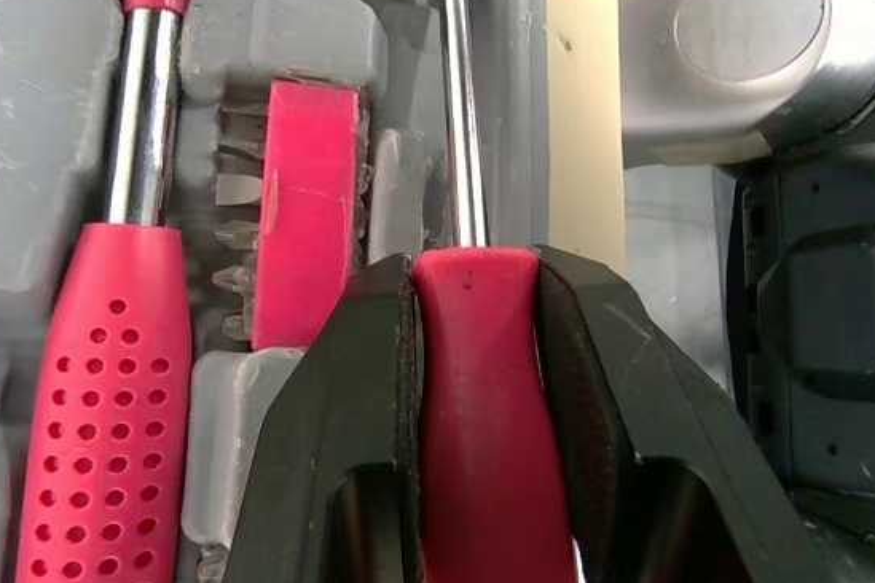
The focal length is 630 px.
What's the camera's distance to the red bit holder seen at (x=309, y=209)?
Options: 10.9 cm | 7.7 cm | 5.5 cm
10.9 cm
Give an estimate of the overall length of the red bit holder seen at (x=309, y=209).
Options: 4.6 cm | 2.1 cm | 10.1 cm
4.6 cm
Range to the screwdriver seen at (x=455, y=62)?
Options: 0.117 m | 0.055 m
0.117 m
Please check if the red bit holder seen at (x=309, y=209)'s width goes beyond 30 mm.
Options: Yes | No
No
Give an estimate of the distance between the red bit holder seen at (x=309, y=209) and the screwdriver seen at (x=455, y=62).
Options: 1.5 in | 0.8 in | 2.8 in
1.5 in
